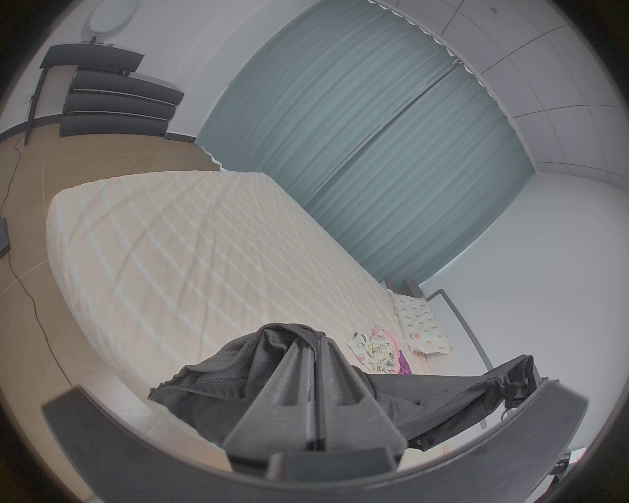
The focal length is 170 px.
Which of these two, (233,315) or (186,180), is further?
(186,180)

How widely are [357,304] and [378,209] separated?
1108 millimetres

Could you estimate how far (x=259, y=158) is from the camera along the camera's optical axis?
1703mm

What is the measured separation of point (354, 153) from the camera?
58.96 inches

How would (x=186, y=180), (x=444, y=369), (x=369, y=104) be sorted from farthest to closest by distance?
(x=369, y=104)
(x=444, y=369)
(x=186, y=180)

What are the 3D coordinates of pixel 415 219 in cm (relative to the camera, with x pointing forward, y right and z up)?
(162.2, 108.2, 34.1)

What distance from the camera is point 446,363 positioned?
0.929 meters

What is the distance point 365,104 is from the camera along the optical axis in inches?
51.19

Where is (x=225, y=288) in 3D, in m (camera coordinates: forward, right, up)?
(0.439, -0.248, -0.105)

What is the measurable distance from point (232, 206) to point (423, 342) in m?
1.511

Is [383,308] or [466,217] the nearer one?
[383,308]

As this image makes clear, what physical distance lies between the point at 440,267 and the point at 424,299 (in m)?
0.484

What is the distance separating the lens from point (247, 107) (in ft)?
4.884

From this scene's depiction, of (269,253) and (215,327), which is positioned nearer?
(215,327)

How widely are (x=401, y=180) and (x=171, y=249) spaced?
6.027 ft

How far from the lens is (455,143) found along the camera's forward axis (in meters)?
1.233

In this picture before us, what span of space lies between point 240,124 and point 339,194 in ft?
4.618

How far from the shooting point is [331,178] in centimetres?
164.5

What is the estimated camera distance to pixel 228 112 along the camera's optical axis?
1.533m

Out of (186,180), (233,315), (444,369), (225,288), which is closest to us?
(233,315)

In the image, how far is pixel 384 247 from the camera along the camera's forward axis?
5.950 feet

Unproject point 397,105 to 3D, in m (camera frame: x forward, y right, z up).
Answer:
(1.236, 0.821, 1.430)

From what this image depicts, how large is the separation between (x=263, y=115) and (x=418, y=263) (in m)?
2.434
